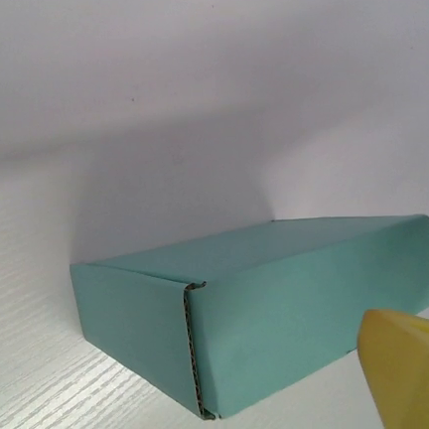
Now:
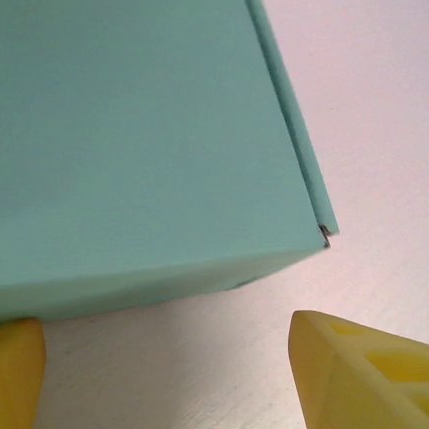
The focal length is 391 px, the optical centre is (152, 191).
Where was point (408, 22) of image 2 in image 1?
[383, 18]
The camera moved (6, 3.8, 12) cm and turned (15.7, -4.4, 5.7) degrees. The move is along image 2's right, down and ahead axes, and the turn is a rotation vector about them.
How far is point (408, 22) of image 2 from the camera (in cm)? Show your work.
Match in image 1: (383, 18)
Lens distortion: small
Without the rotation = (383, 18) rotated by (-15.7, 4.4, -5.7) degrees = (390, 108)
Disparity in y = 108 - 22 = 86 px
Pixels from centre = 108 - 191 = -83 px
Depth = (focal length * move down - pixels from centre * move ahead) / disparity = (391 * 3.8 - (-83) * 12) / 86 = (1485.8 - (-996)) / 86 = 2481.8 / 86 = 28.9 cm
